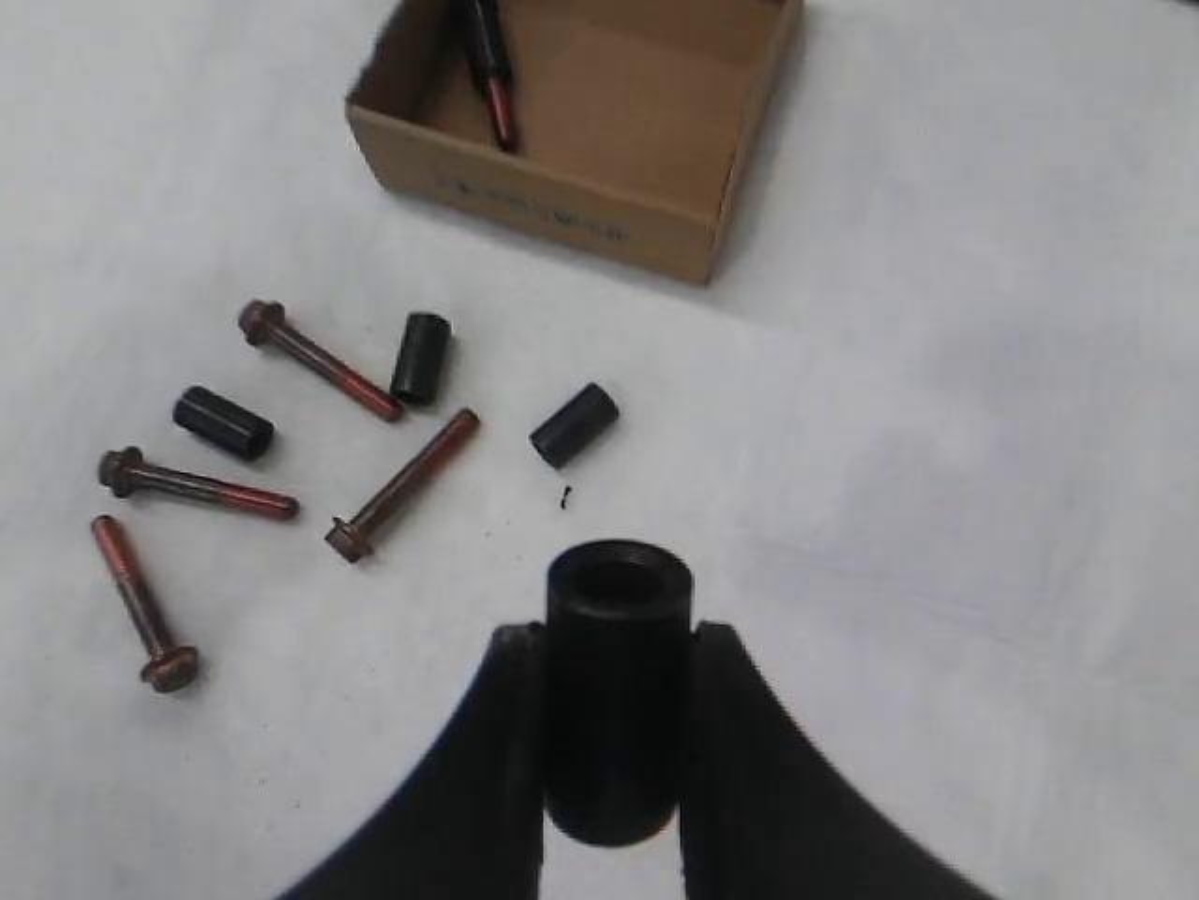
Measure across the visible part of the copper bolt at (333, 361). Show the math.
Physical size ≈ 6.2 cm
Edges: (244, 311), (389, 393)
Size in the image = sqrt((389 - 244)^2 + (393 - 311)^2) = 167 px
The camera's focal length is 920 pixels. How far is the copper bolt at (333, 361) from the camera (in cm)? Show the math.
Depth = focal length * physical size / size in the image = 920 * 6.2 / 167 = 34.2 cm
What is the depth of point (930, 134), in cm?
38.8
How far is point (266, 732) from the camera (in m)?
0.33
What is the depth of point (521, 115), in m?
0.39
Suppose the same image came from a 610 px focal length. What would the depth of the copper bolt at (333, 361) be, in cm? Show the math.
Depth = focal length * physical size / size in the image = 610 * 6.2 / 167 = 22.6 cm
